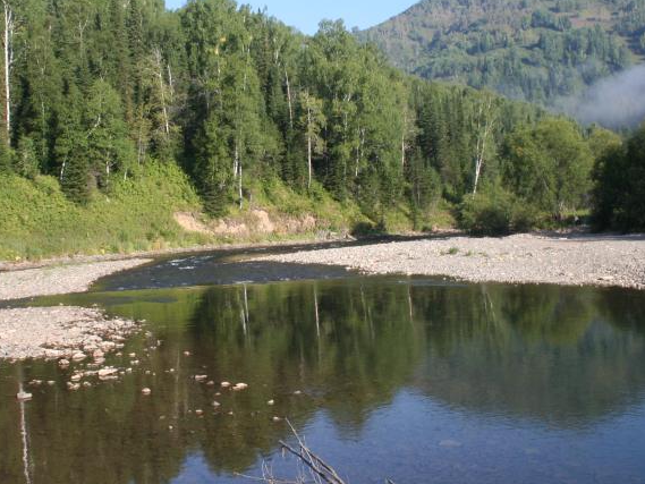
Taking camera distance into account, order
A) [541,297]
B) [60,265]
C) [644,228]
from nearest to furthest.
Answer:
[541,297] < [60,265] < [644,228]

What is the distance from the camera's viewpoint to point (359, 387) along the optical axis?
21.1m

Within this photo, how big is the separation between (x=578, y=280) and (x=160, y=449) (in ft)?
94.3

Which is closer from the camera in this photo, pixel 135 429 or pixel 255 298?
pixel 135 429

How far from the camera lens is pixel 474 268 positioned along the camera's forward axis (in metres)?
46.6

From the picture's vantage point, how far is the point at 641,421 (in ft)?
57.9

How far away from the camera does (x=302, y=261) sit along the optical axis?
56005mm

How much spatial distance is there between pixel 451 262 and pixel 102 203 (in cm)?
3492

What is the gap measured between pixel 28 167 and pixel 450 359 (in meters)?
53.9

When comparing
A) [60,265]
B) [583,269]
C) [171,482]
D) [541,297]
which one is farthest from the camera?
[60,265]

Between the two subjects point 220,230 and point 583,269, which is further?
point 220,230

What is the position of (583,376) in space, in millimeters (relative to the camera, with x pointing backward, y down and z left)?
(-21599, 3633, -7034)

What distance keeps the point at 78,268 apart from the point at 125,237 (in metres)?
14.1

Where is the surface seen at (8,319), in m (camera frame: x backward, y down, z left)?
(-30.38, 3.12, 12.70)

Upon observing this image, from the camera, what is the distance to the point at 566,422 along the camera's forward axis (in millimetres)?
17654

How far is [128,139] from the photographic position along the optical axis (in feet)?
249

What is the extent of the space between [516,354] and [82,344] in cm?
1429

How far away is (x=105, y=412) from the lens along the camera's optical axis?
1843 centimetres

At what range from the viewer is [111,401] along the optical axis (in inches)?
756

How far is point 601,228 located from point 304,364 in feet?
187

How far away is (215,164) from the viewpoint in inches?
3063

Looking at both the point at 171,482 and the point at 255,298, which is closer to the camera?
the point at 171,482

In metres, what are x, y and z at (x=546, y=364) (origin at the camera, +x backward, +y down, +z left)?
(-23.17, 3.55, -6.52)
